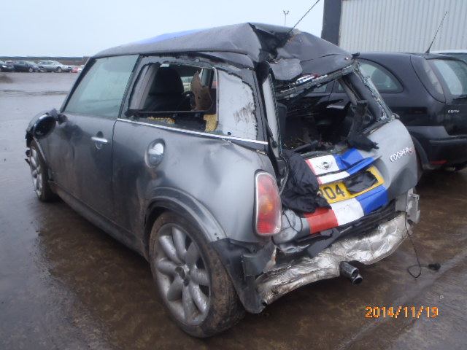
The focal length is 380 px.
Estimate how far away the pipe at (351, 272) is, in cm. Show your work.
Opposite edges: (340, 264), (362, 281)
Actual span ≈ 13.9 cm
Apparent span = √((362 − 340)² + (281 − 264)²) = 28 px
Depth = focal length × actual span / apparent span = 380 × 13.9 / 28 = 188.6 cm
